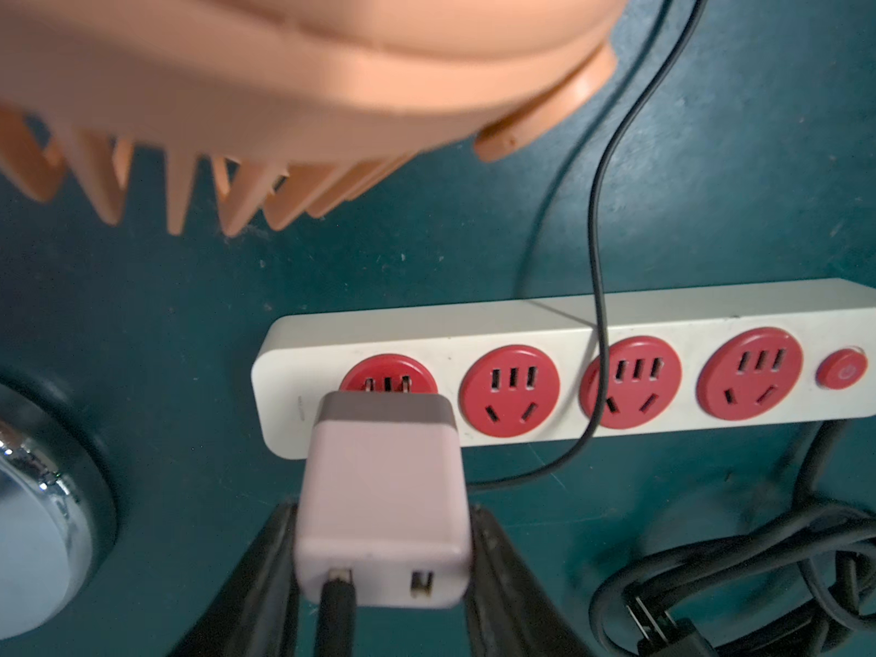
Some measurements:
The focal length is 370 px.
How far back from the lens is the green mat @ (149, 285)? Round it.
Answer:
14 cm
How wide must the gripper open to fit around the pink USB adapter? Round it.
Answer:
4 cm
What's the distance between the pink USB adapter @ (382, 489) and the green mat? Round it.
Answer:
12 cm
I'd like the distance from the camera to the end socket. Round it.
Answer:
13 cm
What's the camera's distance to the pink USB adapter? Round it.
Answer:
9 cm
